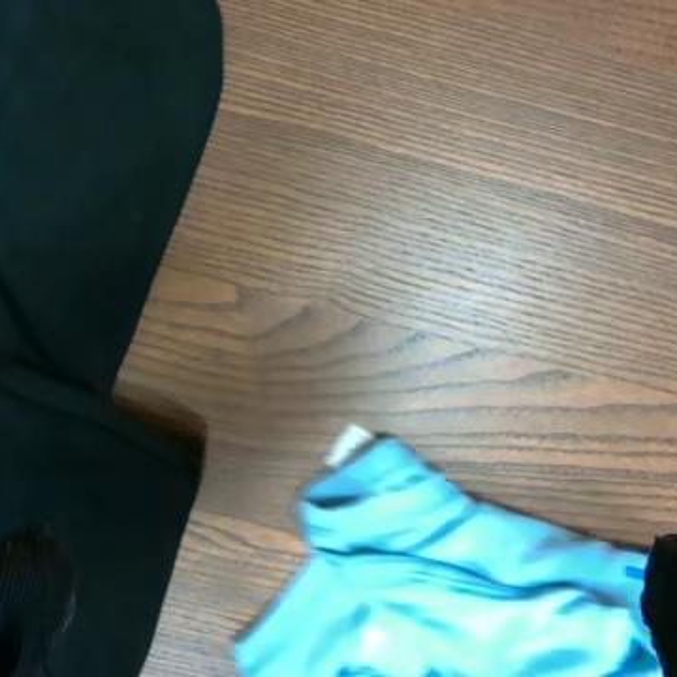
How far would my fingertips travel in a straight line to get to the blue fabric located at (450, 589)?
274 mm

